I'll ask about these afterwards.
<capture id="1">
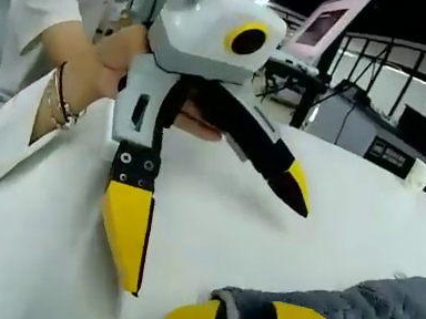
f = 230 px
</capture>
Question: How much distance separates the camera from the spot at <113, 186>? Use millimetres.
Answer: 100

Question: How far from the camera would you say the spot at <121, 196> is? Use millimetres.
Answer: 100

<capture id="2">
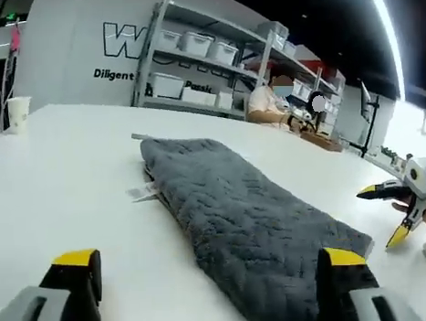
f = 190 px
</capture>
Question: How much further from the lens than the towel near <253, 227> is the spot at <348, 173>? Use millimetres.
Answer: 495

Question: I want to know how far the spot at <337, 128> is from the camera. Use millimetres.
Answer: 4652

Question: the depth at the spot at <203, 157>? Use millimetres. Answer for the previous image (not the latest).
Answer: 269

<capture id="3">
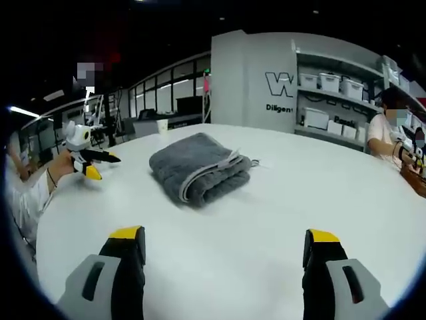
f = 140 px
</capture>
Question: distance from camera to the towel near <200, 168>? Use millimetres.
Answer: 233

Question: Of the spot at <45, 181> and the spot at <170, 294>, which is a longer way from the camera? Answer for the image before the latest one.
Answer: spot at <45, 181>

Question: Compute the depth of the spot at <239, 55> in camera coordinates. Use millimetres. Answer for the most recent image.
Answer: 2062

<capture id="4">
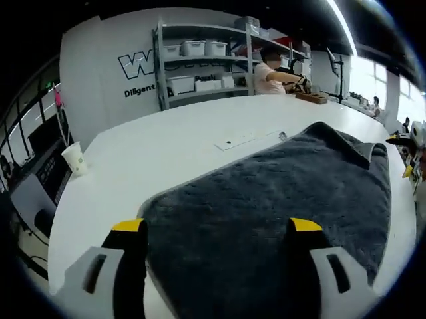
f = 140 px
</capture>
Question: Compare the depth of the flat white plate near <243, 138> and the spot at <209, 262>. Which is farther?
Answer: flat white plate near <243, 138>

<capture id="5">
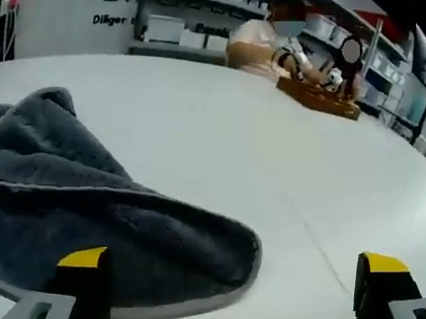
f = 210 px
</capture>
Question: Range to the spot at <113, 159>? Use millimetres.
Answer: 227

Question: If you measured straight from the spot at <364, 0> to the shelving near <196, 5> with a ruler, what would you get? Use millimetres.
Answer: 2966

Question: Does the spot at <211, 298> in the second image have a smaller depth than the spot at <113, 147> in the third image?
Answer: Yes

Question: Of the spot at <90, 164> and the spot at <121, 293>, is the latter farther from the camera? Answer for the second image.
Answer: No

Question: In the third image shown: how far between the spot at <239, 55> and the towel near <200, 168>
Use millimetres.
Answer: 2830

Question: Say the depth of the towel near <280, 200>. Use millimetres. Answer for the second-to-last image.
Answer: 173

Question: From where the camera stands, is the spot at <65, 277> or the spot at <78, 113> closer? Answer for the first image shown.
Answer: spot at <65, 277>

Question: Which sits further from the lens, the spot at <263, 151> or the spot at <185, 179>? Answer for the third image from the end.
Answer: spot at <263, 151>

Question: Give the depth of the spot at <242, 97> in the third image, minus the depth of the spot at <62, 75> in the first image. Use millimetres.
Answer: 2202

